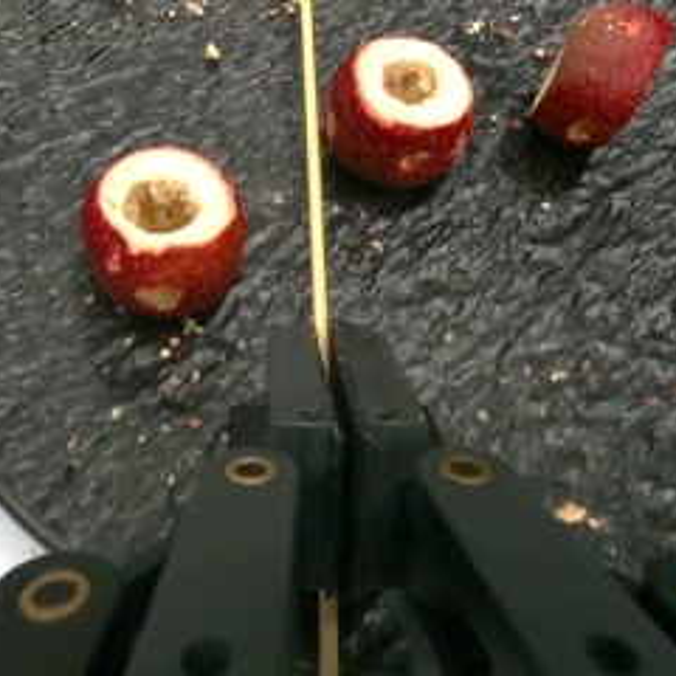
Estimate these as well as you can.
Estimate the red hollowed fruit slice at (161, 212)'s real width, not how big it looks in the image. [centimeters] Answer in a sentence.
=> The red hollowed fruit slice at (161, 212) is roughly 2.9 cm across.
